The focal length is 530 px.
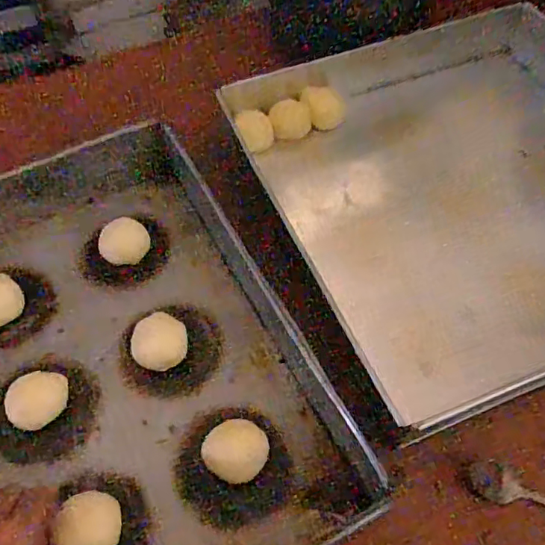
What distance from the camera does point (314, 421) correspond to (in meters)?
0.435

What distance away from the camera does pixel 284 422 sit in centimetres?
43.9

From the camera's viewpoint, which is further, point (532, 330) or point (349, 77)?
point (349, 77)

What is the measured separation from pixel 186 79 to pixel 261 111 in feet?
0.352

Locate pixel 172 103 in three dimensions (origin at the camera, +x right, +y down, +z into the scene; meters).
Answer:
(-0.097, -0.165, 0.513)

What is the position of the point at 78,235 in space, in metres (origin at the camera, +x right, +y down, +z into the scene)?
(-0.192, -0.036, 0.519)

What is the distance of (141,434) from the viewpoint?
437mm

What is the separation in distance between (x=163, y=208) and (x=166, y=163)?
0.149 feet

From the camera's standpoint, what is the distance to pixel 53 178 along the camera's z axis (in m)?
0.520

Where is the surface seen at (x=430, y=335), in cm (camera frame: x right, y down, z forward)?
(16.0, 6.4, 53.5)

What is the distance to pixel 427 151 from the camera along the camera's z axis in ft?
1.744

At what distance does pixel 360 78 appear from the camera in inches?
21.85

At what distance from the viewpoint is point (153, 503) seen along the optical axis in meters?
0.405

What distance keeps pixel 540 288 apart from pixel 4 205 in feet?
1.658

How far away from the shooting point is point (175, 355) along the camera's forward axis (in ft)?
1.519

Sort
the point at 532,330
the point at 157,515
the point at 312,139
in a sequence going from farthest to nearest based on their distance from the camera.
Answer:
the point at 312,139 > the point at 532,330 > the point at 157,515

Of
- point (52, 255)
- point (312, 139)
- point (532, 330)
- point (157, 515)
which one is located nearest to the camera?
point (157, 515)

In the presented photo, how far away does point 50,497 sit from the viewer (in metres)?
0.392

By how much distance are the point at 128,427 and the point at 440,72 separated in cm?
42.8

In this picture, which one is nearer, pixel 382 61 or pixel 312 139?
pixel 382 61

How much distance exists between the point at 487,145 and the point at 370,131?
0.439ft

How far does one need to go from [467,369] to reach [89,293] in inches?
14.64

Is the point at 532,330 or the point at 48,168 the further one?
the point at 48,168
